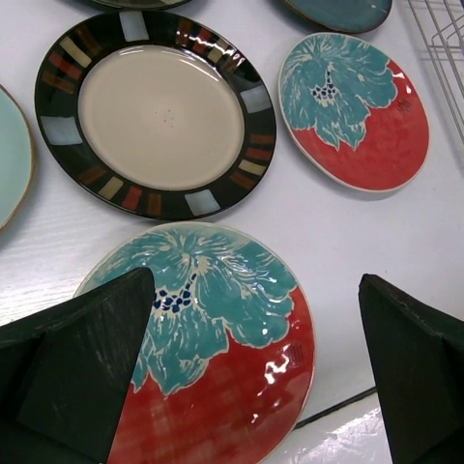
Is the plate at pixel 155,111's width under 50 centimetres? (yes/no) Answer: Yes
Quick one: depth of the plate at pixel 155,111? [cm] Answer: 37.0 centimetres from the camera.
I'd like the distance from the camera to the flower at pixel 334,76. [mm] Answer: About 474 millimetres.
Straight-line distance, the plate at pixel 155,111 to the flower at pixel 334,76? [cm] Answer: Just about 23.3 centimetres.
